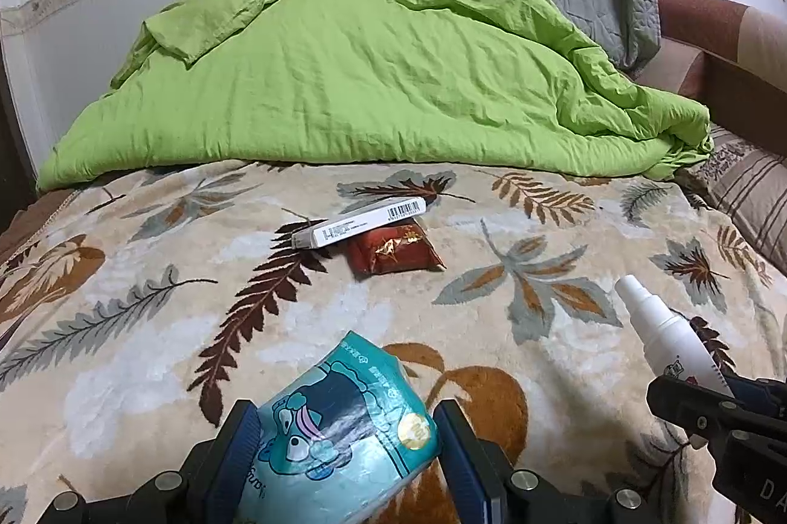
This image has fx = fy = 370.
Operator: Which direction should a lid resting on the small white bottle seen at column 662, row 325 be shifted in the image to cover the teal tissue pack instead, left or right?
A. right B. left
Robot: B
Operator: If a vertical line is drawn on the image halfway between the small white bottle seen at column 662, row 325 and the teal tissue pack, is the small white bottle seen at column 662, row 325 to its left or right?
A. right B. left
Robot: A
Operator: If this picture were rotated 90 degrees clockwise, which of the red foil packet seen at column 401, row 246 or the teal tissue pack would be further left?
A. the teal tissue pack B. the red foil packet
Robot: A
